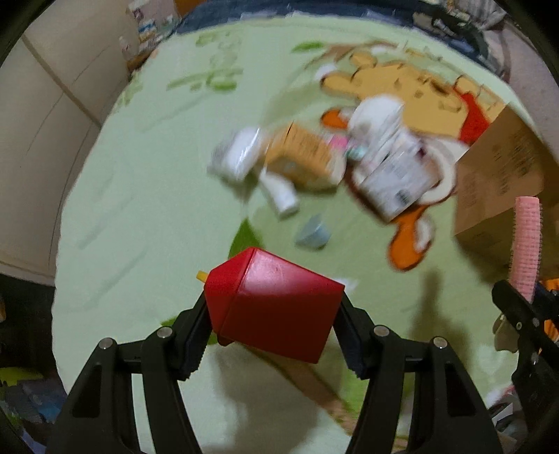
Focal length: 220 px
Question: Quick one: depth of the small blue cup at [313, 234]?
A. 23.0 cm B. 34.0 cm C. 10.5 cm D. 15.5 cm
Answer: A. 23.0 cm

Question: What's the camera depth reading for point [173, 302]?
A. 24.9 cm B. 51.7 cm
Answer: A. 24.9 cm

Question: distance camera the green cartoon blanket at [140, 210]
A. 7.1 cm B. 3.5 cm C. 29.2 cm D. 14.4 cm
Answer: C. 29.2 cm

Question: Identify whichever of the red box at [273, 304] and the white packet at [391, 175] lies farther from the camera.
A. the red box B. the white packet
Answer: B. the white packet

Question: Depth reading at the orange carton at [300, 154]?
A. 41.4 cm B. 21.7 cm
Answer: B. 21.7 cm

Question: Does point [295, 292] lie farther from the camera than point [168, 114]?
A. No B. Yes
Answer: A. No

Question: Need to know the nearer one: point [120, 314] or point [232, 288].
A. point [232, 288] B. point [120, 314]
Answer: A. point [232, 288]

Question: I'd like the distance from the camera to point [153, 251].
A. 84.5 cm B. 15.4 cm C. 47.9 cm D. 27.1 cm
Answer: D. 27.1 cm

